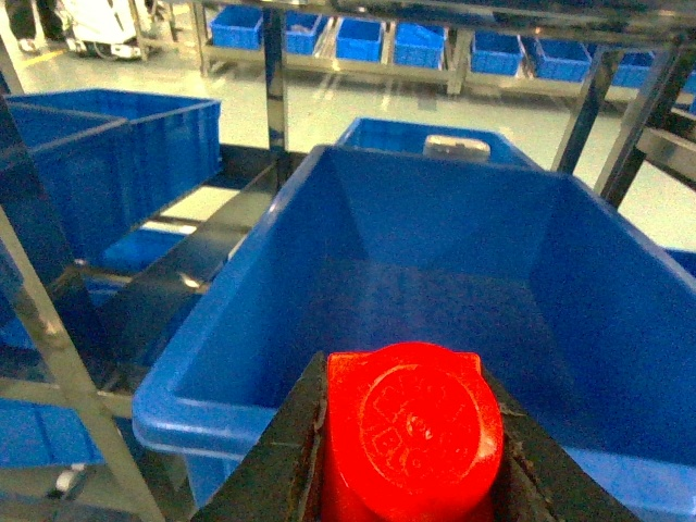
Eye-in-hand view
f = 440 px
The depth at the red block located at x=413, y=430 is 7.0cm.
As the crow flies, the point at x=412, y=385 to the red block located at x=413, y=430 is 0.8cm.
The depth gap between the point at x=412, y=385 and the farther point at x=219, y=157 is 98.2cm.
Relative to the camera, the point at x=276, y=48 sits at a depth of 90.1cm.
